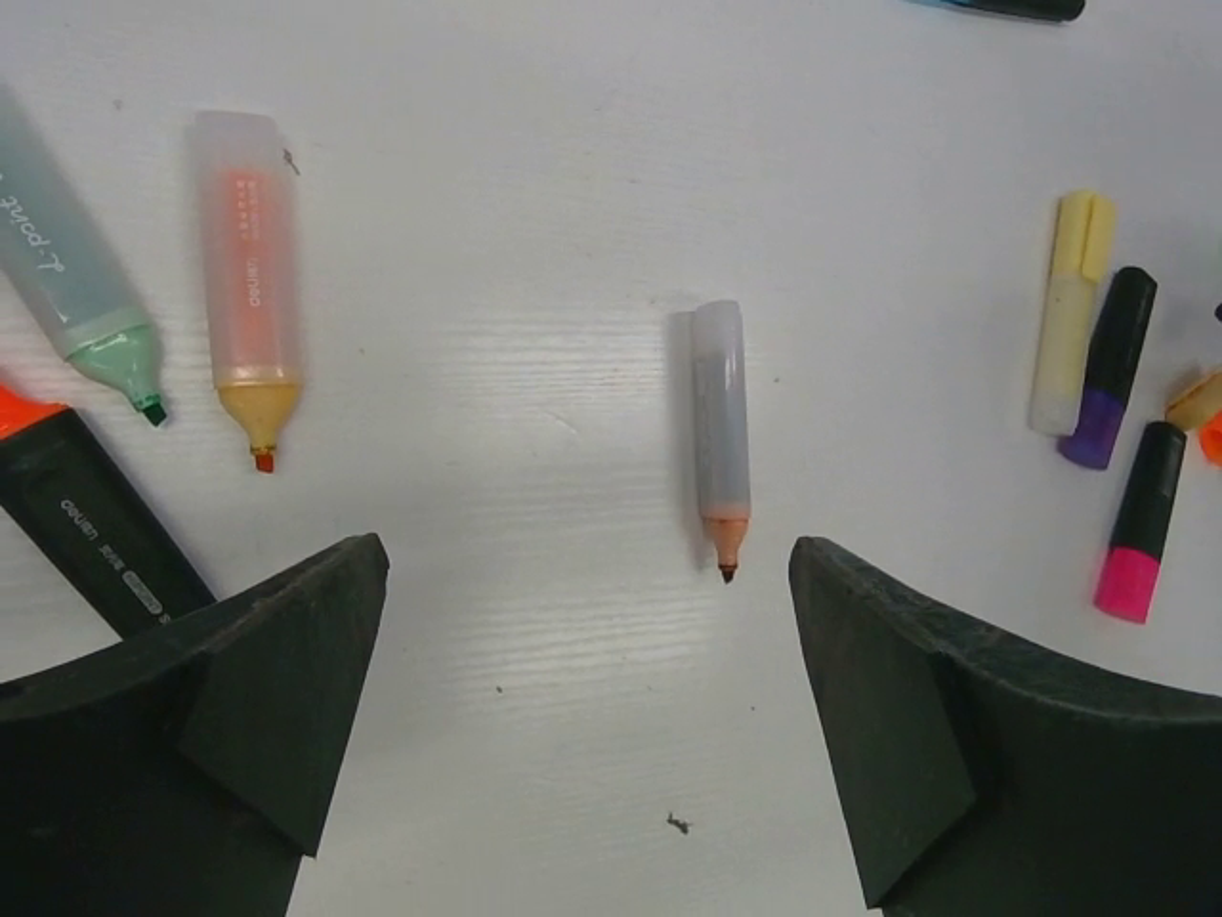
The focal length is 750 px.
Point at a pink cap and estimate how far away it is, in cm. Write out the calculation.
Position in the image: (1131, 572)
Edge pixels: (1118, 618), (1137, 550)
Size in pixels = √((1137 - 1118)² + (618 - 550)²) = 71 px
Real size ≈ 3.5 cm
Depth = focal length × real size / size in pixels = 750 × 3.5 / 71 = 37.0 cm
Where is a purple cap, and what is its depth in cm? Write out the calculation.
Position in the image: (1093, 444)
Edge pixels: (1079, 462), (1111, 397)
Size in pixels = √((1111 - 1079)² + (462 - 397)²) = 72 px
Real size ≈ 3.5 cm
Depth = focal length × real size / size in pixels = 750 × 3.5 / 72 = 36.5 cm
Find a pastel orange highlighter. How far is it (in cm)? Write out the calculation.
Position in the image: (239, 148)
Edge pixels: (237, 112), (268, 470)
Size in pixels = √((268 - 237)² + (470 - 112)²) = 359 px
Real size ≈ 10.5 cm
Depth = focal length × real size / size in pixels = 750 × 10.5 / 359 = 21.9 cm
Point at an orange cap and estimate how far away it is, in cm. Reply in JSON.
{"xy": [20, 411], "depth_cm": 19.1}
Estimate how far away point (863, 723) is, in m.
0.111
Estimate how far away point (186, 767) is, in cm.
8.3
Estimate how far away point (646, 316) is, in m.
0.275
